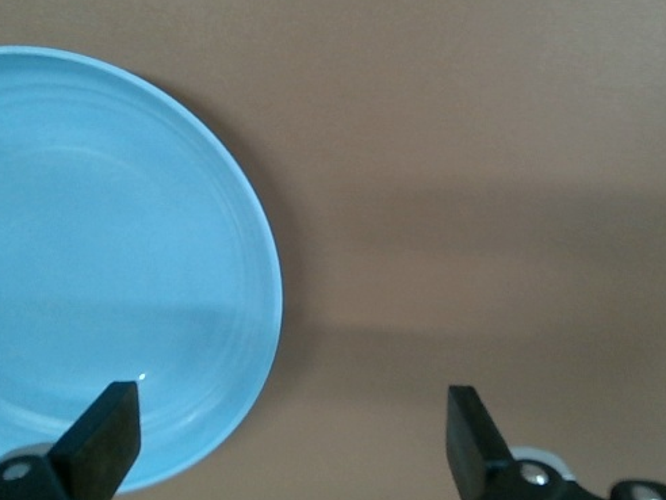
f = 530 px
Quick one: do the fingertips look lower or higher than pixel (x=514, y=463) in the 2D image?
higher

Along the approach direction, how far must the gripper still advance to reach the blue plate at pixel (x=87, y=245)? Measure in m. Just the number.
0.075

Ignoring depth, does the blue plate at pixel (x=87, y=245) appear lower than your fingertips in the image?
no

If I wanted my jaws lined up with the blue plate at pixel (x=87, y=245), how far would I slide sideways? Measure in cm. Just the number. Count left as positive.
+9.8

